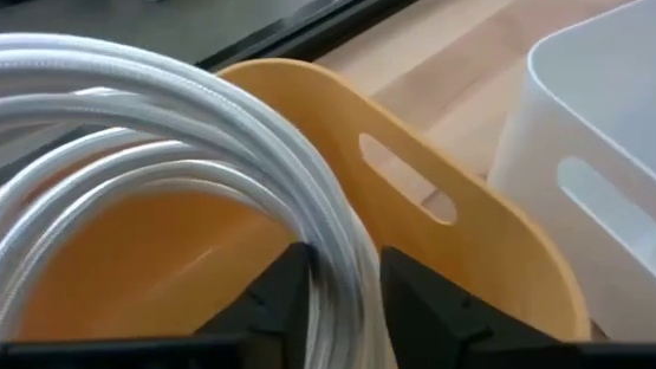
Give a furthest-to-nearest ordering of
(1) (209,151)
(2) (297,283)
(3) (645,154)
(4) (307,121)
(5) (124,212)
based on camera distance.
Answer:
(3) (645,154), (4) (307,121), (5) (124,212), (1) (209,151), (2) (297,283)

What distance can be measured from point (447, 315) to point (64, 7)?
7.724 feet

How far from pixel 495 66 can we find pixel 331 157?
0.150m

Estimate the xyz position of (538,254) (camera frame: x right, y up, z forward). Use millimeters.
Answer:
(65, -22, 120)

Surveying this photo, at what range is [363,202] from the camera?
19.0 cm

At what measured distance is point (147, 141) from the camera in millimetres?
109

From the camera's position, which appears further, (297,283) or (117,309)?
(117,309)

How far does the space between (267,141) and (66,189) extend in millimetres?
59

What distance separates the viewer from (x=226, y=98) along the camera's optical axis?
0.095 meters

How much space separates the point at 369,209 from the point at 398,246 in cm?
2.3

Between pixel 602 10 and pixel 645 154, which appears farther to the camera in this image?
pixel 602 10

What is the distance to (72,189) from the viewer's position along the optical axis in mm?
104

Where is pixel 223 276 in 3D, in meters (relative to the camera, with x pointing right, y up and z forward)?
(-0.048, -0.043, 0.175)

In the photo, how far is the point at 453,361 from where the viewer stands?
0.202 ft

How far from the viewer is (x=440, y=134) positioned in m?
0.228

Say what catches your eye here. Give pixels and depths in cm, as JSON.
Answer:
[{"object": "white coil", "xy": [148, 121], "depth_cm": 9.5}]

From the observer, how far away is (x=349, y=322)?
105 millimetres

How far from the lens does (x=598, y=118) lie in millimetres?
208
